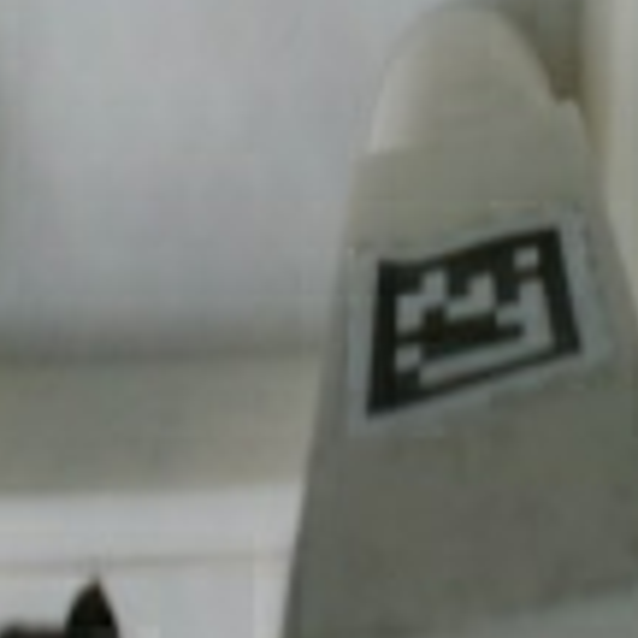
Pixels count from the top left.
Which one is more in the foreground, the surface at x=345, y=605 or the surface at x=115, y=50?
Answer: The surface at x=345, y=605 is closest.
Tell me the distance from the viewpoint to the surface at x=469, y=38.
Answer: Its depth is about 14.2 cm.
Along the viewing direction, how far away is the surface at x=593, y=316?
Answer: It's roughly 8.6 cm from the lens.
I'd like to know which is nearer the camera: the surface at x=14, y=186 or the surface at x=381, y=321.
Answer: Closer: the surface at x=381, y=321
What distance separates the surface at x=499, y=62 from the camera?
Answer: I'd say 13.9 cm.
